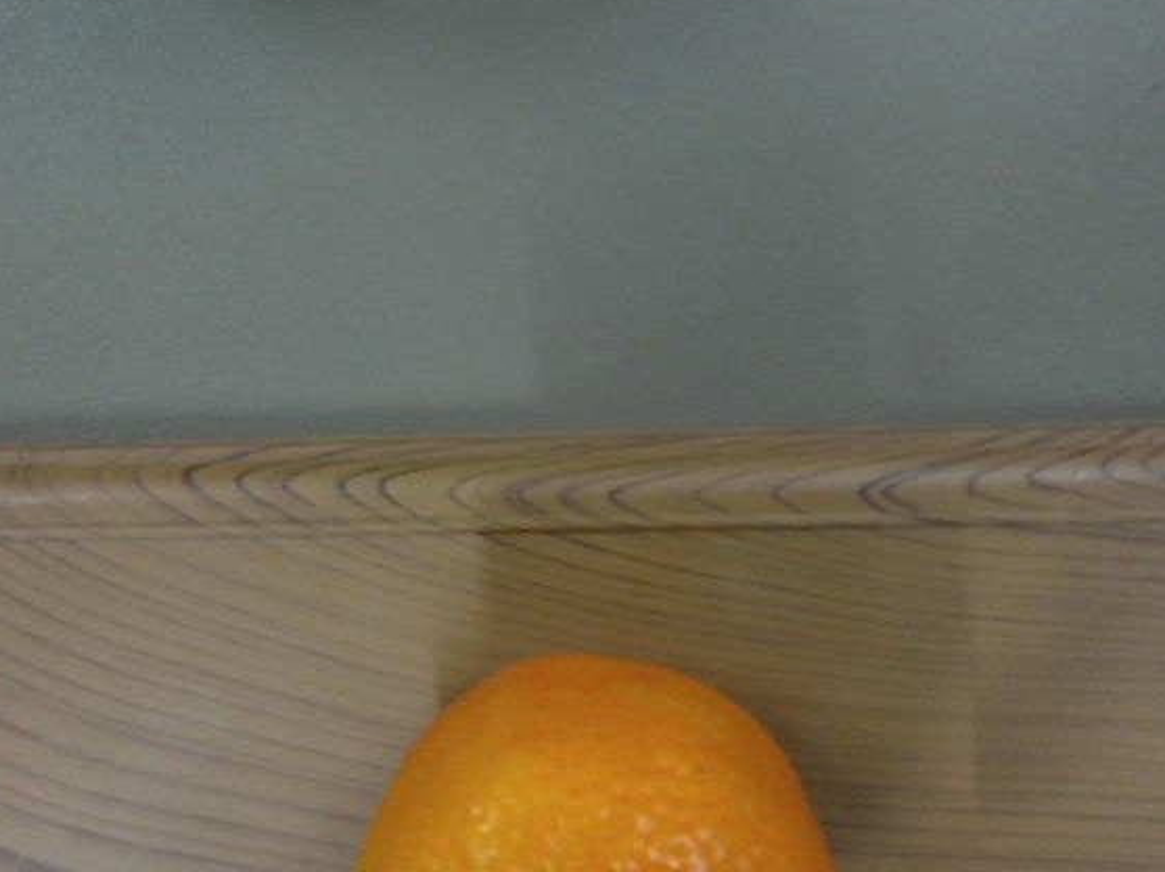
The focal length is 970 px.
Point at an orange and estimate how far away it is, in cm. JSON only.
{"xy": [572, 762], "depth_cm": 12.3}
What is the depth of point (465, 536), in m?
0.17
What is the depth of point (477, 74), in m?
0.18
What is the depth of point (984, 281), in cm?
17.4
